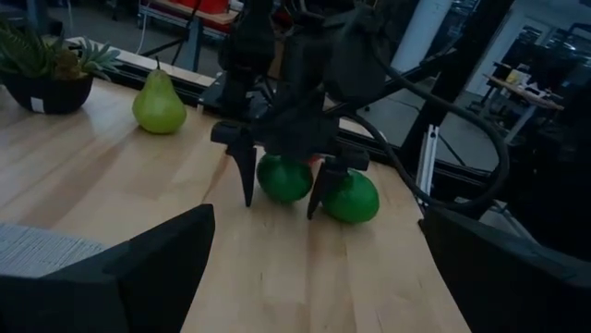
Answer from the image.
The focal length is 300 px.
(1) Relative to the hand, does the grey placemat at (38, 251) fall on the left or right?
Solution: Left.
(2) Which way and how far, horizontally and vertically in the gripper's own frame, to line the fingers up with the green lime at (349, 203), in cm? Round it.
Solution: 6cm right, 12cm down.
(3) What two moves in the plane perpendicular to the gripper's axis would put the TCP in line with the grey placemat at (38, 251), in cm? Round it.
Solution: 23cm left, 9cm down.
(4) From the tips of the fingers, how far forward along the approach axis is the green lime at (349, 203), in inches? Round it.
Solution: 10in.
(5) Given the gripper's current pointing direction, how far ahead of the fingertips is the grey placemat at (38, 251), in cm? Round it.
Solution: 11cm.
